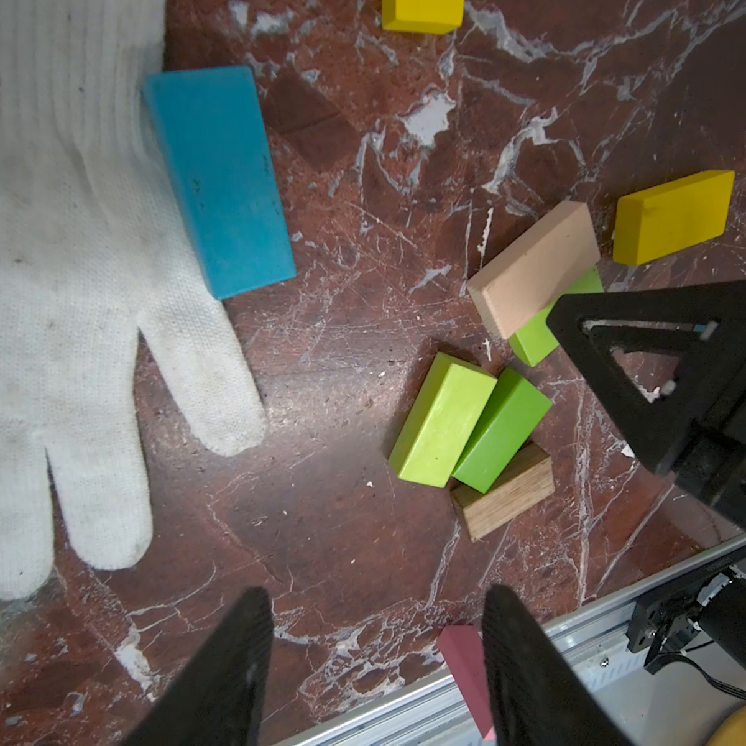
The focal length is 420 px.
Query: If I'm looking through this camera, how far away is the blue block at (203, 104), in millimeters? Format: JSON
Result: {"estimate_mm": 119}
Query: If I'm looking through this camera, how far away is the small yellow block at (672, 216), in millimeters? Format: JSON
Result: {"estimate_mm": 204}
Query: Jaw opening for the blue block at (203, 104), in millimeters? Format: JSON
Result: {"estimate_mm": 30}
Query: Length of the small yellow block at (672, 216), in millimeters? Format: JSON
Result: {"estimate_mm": 63}
